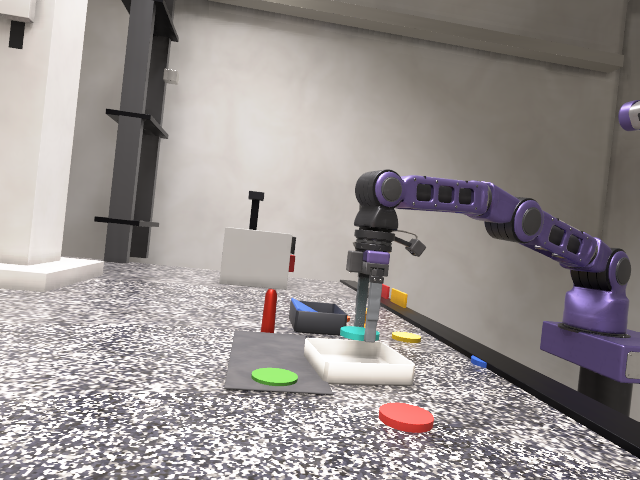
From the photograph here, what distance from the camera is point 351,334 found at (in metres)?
0.750

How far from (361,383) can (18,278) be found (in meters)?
0.973

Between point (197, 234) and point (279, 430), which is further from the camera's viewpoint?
point (197, 234)

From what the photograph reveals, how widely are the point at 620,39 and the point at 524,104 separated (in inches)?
34.54

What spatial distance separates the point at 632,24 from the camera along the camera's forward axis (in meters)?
3.117

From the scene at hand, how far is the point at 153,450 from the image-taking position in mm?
427

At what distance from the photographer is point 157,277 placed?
5.642ft

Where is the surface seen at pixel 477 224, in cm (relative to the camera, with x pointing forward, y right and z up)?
(304.9, 106.7, 10.5)

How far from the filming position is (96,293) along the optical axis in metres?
1.233

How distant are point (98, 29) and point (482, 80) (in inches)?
96.14

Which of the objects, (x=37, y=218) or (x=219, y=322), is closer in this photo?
(x=219, y=322)

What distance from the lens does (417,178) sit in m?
0.780

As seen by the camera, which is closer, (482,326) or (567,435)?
(567,435)

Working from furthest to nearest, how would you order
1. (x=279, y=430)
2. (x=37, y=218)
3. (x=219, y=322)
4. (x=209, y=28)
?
(x=209, y=28)
(x=37, y=218)
(x=219, y=322)
(x=279, y=430)

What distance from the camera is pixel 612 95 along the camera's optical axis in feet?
10.429

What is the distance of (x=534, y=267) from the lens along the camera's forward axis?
3.118 metres

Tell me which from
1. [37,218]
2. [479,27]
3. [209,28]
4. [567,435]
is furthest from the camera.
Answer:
[479,27]

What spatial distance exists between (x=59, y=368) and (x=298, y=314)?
497mm

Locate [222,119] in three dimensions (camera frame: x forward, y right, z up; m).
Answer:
(2.787, -0.604, 0.746)

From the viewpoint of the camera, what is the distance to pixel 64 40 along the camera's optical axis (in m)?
1.350

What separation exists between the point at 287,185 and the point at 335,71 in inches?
31.32

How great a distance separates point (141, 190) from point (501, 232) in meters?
2.084

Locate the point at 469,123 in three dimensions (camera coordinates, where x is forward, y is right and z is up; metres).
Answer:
(3.026, 1.005, 0.783)
